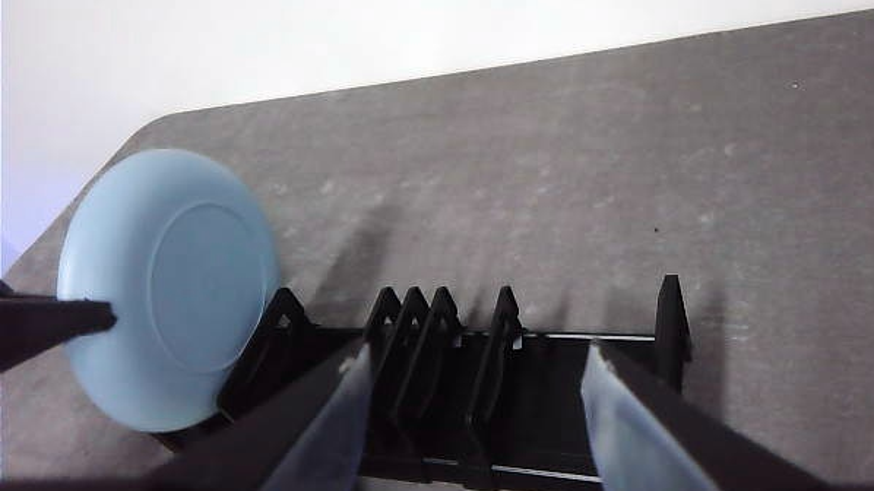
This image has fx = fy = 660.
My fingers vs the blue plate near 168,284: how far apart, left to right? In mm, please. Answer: 192 mm left.
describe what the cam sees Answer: A wrist camera view of a light blue plate leaning at the left end of a black slotted rack on a grey-brown surface, with gripper fingers at the bottom and a dark pointed object at the left edge.
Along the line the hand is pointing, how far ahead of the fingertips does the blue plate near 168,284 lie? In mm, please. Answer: Around 255 mm.
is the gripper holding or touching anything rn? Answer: No, the gripper's jaws look open with nothing held between them.
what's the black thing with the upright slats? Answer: a dish rack
